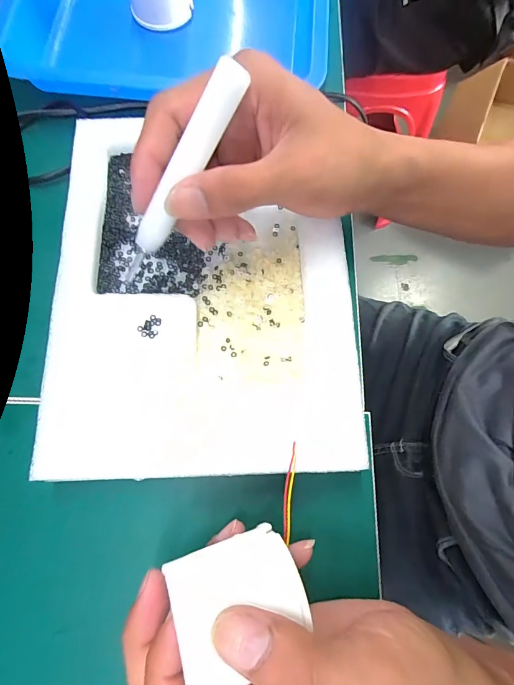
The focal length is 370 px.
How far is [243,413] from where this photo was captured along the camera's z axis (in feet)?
0.727

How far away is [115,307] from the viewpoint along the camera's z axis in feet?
0.744

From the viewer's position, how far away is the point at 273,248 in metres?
0.261

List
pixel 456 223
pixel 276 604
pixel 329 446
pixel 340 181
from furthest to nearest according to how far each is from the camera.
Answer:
pixel 456 223 > pixel 329 446 > pixel 340 181 > pixel 276 604

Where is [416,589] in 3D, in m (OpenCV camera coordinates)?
(0.157, 0.245, 0.362)

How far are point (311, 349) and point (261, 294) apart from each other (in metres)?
0.050

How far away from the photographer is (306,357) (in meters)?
0.235

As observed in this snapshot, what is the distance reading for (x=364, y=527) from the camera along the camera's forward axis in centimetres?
22.6

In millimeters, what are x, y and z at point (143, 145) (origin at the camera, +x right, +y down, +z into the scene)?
(-54, -94, 174)

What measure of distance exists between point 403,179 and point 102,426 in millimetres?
228

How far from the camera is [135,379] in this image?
22.3cm

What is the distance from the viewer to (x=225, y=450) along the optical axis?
0.209 meters

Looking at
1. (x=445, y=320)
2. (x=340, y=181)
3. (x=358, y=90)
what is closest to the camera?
(x=340, y=181)

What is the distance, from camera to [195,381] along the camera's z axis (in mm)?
227

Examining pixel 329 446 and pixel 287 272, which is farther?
pixel 287 272

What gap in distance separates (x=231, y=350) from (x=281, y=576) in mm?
127

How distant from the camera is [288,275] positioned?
253 millimetres

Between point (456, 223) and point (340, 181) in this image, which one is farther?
point (456, 223)

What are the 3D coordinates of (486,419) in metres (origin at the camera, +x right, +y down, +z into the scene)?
(0.213, 0.072, 0.344)

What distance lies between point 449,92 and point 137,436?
1509 mm

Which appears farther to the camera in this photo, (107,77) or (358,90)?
(358,90)

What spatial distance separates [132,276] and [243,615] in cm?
20.3

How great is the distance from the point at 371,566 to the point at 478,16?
0.885 meters
